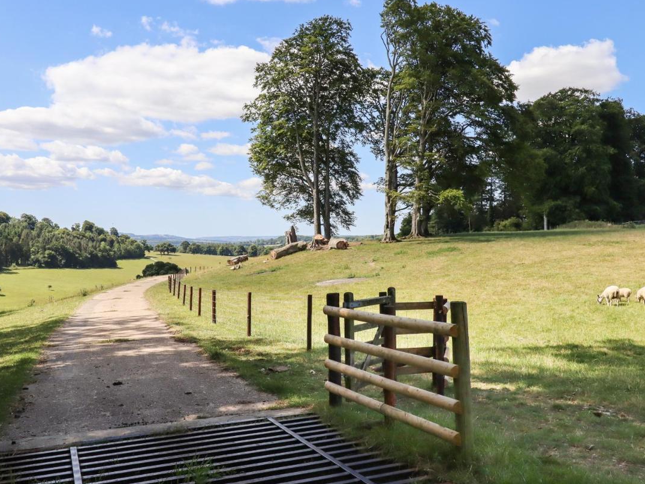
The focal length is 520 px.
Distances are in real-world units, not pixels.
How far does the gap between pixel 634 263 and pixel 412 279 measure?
952 centimetres

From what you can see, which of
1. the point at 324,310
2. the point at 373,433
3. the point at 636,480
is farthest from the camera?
the point at 324,310

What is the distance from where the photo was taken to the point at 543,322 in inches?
583

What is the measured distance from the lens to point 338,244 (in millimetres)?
38868

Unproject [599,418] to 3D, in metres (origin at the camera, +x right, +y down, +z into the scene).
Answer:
(3.62, 2.30, 6.87)

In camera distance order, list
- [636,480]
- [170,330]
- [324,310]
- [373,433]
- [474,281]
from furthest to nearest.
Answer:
[474,281]
[170,330]
[324,310]
[373,433]
[636,480]

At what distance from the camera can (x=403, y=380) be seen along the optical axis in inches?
342

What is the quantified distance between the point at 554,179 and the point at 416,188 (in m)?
25.1

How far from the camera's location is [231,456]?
5081mm

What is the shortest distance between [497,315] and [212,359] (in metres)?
9.67

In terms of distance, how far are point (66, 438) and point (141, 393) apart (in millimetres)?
2125

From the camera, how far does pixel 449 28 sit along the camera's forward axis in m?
38.6

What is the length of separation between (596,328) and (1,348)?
15702mm

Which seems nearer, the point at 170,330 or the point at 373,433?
the point at 373,433

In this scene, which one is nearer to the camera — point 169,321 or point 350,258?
point 169,321

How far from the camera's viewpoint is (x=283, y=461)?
496cm

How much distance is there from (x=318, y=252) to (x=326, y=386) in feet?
107

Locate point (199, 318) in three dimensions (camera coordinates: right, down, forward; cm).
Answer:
(-442, 276, 1847)

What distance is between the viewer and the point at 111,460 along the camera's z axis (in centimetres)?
501

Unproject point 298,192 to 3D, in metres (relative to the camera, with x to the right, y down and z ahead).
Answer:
(-2.31, -4.66, 48.74)

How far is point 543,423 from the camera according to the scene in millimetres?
6586

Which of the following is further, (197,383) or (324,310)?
(197,383)

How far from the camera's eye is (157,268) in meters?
76.6
